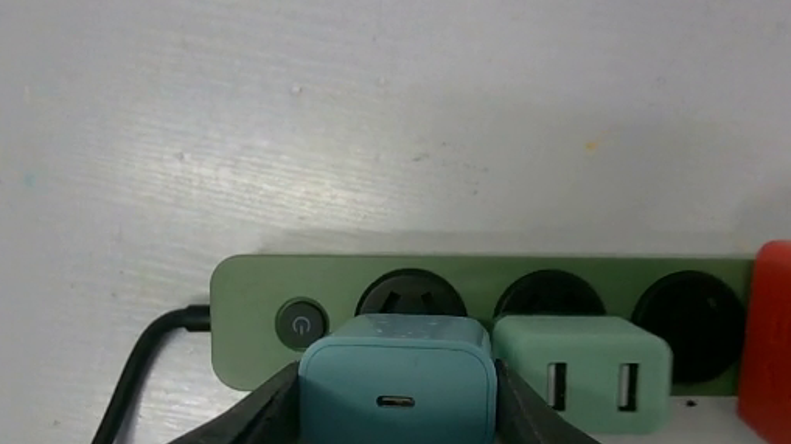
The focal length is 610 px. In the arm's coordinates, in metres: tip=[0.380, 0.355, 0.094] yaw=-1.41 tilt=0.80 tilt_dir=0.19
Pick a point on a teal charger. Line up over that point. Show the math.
Teal charger: at (397, 388)
Going straight down, the gripper lands at: (399, 379)
Offset right in the picture ≈ 0.000 m
Offset up in the picture ≈ 0.001 m
Picture right, in the arm's axes = (cos(yaw), sin(yaw)) = (cos(-1.41), sin(-1.41)) = (0.160, -0.987)
Picture up, in the arm's axes = (-sin(yaw), cos(yaw)) = (0.987, 0.160)
Move = offset right * picture right + offset up * picture up = 0.000 * (0.160, -0.987) + 0.001 * (0.987, 0.160) = (0.001, 0.000) m
Target = tip + move = (0.380, 0.355) + (0.001, 0.000) = (0.381, 0.355) m
Length of the move = sqrt(0.001^2 + 0.000^2) = 0.001 m
Lined up before moving (within 0.02 m)? 0.001 < 0.02, so yes
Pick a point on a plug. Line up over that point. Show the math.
Plug: at (600, 370)
Going straight down, the gripper lands at: (399, 379)
Offset right in the picture ≈ 0.048 m
Offset up in the picture ≈ 0.002 m
Picture right, in the arm's axes = (cos(yaw), sin(yaw)) = (cos(-1.41), sin(-1.41)) = (0.160, -0.987)
Picture up, in the arm's axes = (-sin(yaw), cos(yaw)) = (0.987, 0.160)
Move = offset right * picture right + offset up * picture up = 0.048 * (0.160, -0.987) + 0.002 * (0.987, 0.160) = (0.010, -0.047) m
Target = tip + move = (0.380, 0.355) + (0.010, -0.047) = (0.390, 0.308) m
Length of the move = sqrt(0.010^2 + (-0.047)^2) = 0.048 m
Lined up before moving (within 0.02 m)? 0.048 >= 0.02, so no
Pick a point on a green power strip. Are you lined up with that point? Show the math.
Green power strip: at (255, 287)
Going straight down, the gripper lands at: (399, 379)
Offset right in the picture ≈ -0.050 m
Offset up in the picture ≈ 0.021 m
Picture right, in the arm's axes = (cos(yaw), sin(yaw)) = (cos(-1.41), sin(-1.41)) = (0.160, -0.987)
Picture up, in the arm's axes = (-sin(yaw), cos(yaw)) = (0.987, 0.160)
Move = offset right * picture right + offset up * picture up = -0.050 * (0.160, -0.987) + 0.021 * (0.987, 0.160) = (0.013, 0.053) m
Target = tip + move = (0.380, 0.355) + (0.013, 0.053) = (0.393, 0.408) m
Length of the move = sqrt(0.013^2 + 0.053^2) = 0.055 m
Lined up (within 0.02 m)? 0.055 >= 0.02, so no
